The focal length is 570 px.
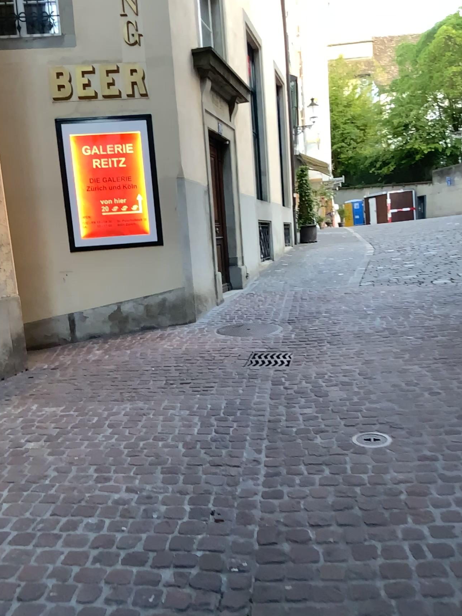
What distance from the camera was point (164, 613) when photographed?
71.9 inches

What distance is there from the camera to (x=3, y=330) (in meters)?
4.75

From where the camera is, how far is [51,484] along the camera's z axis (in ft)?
8.81

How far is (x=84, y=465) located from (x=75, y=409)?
0.96 meters

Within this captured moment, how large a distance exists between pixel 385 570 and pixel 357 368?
246 centimetres

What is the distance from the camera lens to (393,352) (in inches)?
181

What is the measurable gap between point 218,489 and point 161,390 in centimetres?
166

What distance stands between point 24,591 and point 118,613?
356 millimetres

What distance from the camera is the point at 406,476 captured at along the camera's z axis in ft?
8.58

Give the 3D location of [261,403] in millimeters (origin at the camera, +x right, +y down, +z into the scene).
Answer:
(202, 640, 3825)

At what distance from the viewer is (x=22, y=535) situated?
226 cm

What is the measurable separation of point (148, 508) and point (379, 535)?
0.96m

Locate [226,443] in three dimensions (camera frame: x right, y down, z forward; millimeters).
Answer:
(-26, 754, 3164)

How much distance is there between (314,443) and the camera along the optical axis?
3079mm

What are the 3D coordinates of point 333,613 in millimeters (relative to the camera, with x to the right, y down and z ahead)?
(322, 955, 1788)

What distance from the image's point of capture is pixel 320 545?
7.02 ft

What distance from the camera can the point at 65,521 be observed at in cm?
235

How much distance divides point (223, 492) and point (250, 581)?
0.64m
